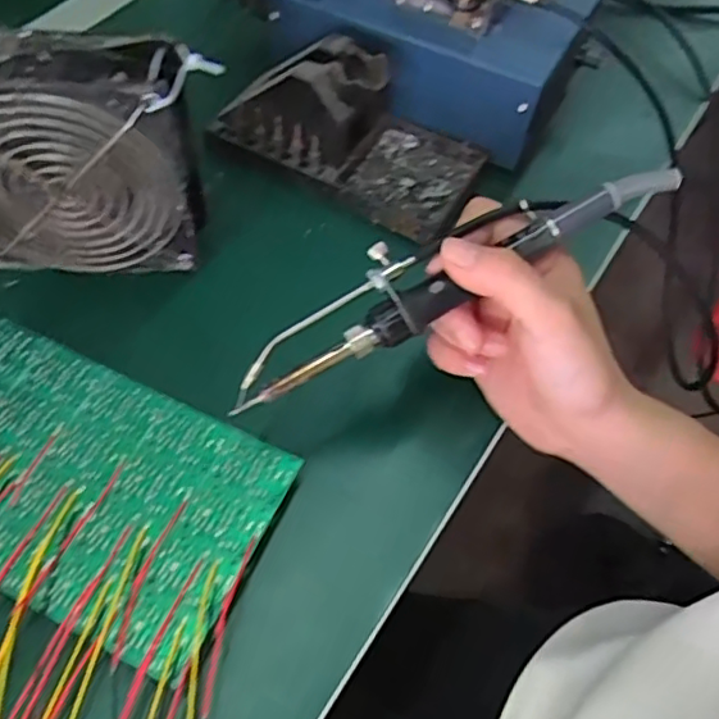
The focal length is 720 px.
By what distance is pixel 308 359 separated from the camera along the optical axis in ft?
1.004

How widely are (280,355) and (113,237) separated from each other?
0.422ft

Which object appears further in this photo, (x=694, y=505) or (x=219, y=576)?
(x=694, y=505)

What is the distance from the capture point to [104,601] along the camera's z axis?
28.5cm

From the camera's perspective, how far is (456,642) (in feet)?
1.608

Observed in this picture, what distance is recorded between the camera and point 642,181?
313mm

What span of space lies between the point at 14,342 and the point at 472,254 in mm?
224

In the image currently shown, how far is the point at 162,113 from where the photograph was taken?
1.008 feet

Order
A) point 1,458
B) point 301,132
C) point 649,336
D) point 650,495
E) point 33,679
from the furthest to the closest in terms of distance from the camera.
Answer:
point 649,336, point 301,132, point 650,495, point 1,458, point 33,679

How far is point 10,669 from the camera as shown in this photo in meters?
0.271

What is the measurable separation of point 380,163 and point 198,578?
0.884ft

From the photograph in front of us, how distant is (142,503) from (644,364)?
45.18 inches

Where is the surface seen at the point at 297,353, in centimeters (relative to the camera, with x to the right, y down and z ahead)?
(-2.6, -0.3, 30.6)

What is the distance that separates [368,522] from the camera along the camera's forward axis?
363mm

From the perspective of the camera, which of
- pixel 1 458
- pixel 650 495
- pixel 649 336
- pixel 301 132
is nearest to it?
pixel 1 458

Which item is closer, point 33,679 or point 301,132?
point 33,679

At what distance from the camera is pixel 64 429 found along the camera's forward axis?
0.323 metres

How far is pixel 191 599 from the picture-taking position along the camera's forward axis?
0.287 m

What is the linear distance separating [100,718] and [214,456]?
0.358 feet

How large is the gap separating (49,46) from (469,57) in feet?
0.730

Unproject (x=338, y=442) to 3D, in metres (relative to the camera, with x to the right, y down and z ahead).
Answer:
(-0.012, 0.046, 0.401)

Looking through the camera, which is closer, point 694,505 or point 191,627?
point 191,627

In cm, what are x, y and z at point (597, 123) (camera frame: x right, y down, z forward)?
(16.0, -15.9, 48.6)
